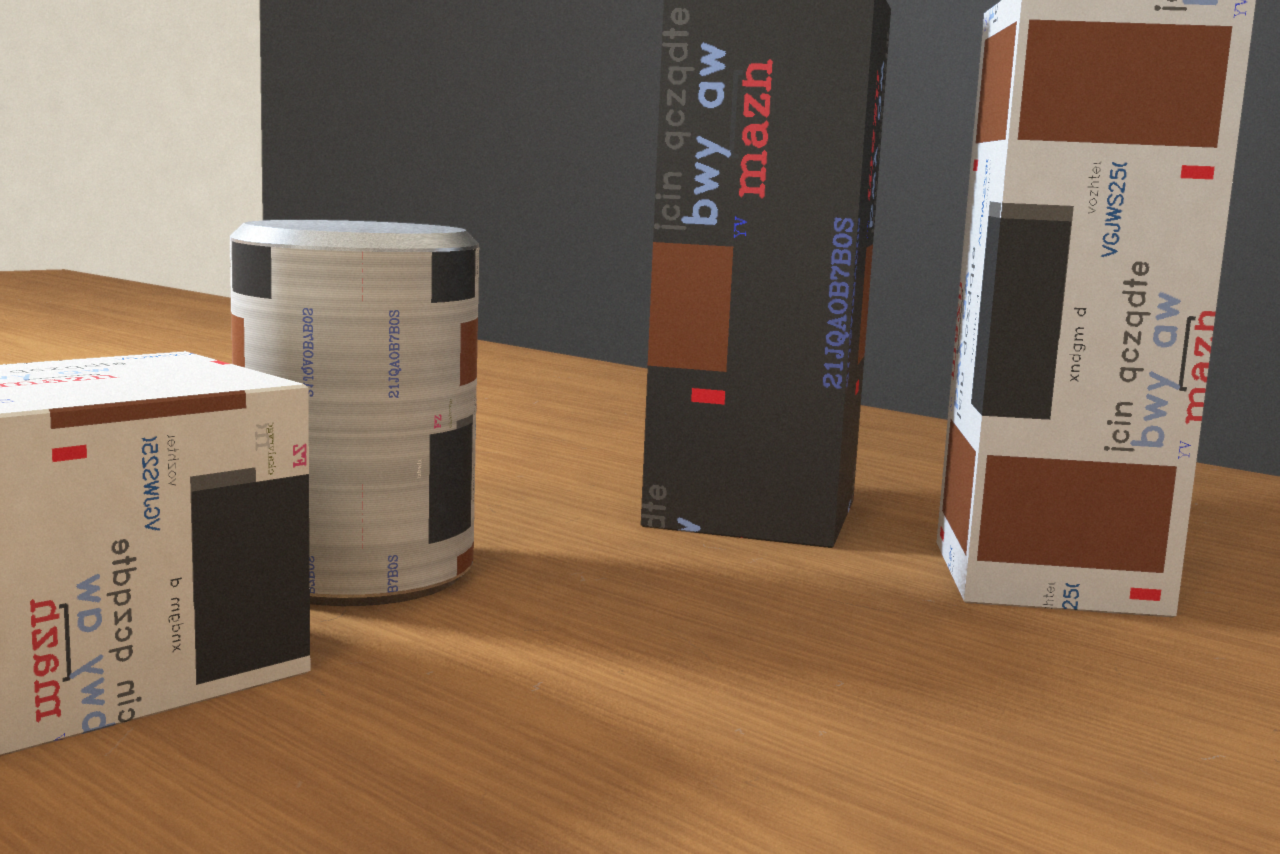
Input: Please report the distance between the lens and the can at (371,391). (Unit: mm) Digits only.
Output: 372
Input: How far away from the viewer does the box at (1089,298) sit? (Unit: mm) Digits only.
Output: 393
Input: What margin of depth does the surface at (915,508) have over the surface at (447,471)? (Unit: mm) Digits only.
Output: 139
Input: Who's farther from the camera here, the surface at (902,333) or the surface at (687,382)?
Output: surface at (902,333)
Input: Would you say the surface at (207,359) lies more than 800 mm from where the camera is? (yes/no)
Output: No
Input: Determine the distance from the surface at (113,201) to the box at (1089,298). (Unit: mm) Digits only.
Output: 4202
Input: Determine whether the surface at (496,833) is located at a distance greater than 490 mm from the camera. (yes/no)
Output: No
Input: For this image, determine the depth of the surface at (113,201). (Unit: mm) Digits only.
Output: 4130
